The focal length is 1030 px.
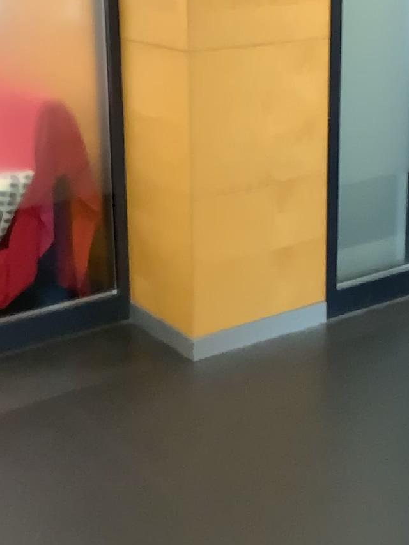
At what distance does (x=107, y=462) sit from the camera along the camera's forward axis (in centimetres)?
297

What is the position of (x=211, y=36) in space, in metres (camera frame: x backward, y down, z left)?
(-3.31, -0.77, -0.02)

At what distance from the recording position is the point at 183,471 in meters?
2.91

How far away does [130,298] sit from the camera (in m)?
3.93

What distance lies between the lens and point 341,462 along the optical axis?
293 cm

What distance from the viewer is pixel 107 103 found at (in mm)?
3707

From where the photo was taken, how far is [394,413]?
3185 mm

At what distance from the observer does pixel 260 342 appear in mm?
3677

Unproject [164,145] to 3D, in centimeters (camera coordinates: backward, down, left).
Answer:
(-351, -43, 14)

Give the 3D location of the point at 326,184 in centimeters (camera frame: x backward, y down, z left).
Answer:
(-374, -32, -45)

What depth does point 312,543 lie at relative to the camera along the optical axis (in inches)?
102

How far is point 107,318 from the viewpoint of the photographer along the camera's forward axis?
392 centimetres
